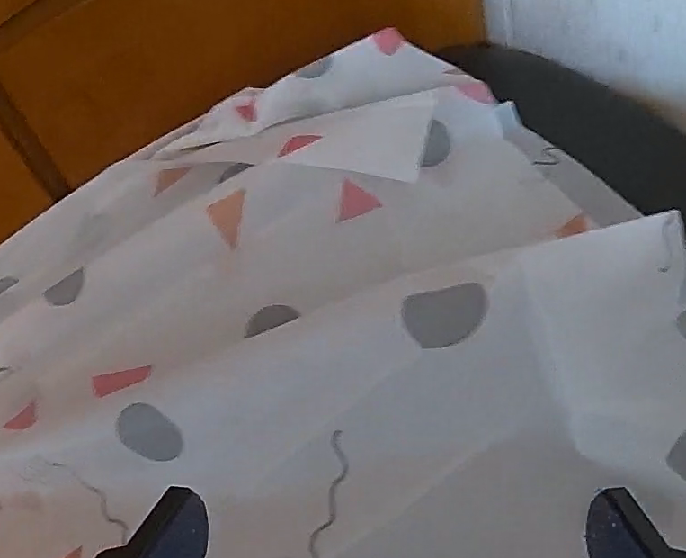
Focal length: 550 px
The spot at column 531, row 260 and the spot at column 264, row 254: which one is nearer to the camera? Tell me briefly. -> Looks like the spot at column 531, row 260.
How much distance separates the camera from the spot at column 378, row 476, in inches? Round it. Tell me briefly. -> The depth is 8 inches.
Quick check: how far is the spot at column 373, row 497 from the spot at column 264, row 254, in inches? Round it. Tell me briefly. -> That's roughly 6 inches.
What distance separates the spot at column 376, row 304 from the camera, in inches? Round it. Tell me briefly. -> Depth: 8 inches.
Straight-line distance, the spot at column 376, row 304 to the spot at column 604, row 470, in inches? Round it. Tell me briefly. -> Just about 4 inches.
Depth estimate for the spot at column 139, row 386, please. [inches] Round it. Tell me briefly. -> Maybe 9 inches.
